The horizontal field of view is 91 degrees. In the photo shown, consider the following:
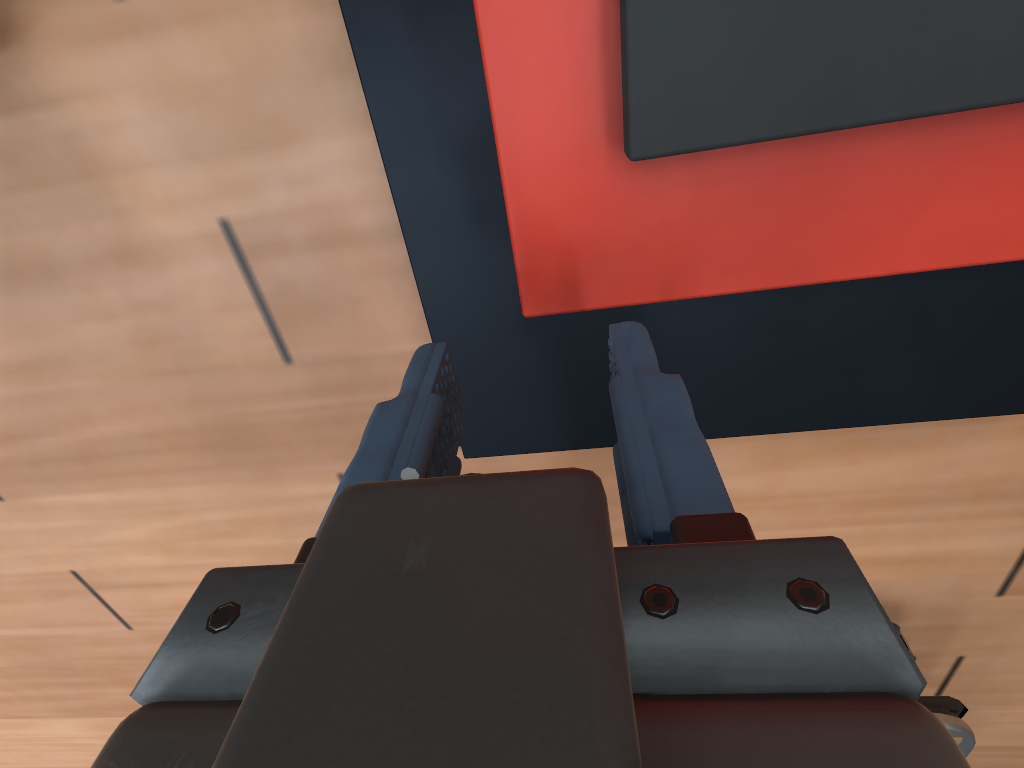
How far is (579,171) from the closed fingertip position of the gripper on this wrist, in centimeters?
6.8

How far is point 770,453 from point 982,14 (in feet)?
1.310

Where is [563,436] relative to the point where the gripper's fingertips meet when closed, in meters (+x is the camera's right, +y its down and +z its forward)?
(0.038, 0.049, 0.276)

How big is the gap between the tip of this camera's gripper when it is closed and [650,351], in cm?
4.0

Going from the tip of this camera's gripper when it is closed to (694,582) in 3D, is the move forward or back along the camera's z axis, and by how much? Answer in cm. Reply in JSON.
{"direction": "back", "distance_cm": 9.3}

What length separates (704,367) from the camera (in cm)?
38.8

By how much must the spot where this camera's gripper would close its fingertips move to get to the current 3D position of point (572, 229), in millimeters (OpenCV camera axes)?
(15, -50, 19)

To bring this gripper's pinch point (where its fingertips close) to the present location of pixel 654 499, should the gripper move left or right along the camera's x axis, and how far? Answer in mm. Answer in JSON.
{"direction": "right", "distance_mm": 19}

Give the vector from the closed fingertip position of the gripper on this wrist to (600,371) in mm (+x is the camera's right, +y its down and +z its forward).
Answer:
(63, -6, 238)

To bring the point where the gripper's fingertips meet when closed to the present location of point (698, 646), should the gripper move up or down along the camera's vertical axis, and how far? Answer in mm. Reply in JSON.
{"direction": "down", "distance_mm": 35}

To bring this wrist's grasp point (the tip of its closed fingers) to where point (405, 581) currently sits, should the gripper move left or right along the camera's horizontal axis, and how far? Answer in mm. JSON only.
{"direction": "left", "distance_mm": 16}

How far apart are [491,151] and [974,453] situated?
501 mm

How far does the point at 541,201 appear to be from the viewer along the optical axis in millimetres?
172

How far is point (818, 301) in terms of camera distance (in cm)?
35.4

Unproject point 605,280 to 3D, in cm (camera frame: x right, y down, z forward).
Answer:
(3.5, -3.8, 18.7)

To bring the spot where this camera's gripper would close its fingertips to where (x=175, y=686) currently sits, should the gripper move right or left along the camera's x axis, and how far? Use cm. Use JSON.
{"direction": "left", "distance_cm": 5.0}

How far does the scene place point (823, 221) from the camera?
171mm

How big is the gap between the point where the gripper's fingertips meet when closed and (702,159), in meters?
0.088

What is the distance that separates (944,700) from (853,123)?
0.605 meters

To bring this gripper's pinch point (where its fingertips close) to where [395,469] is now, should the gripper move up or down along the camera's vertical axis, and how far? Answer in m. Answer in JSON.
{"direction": "down", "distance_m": 0.023}
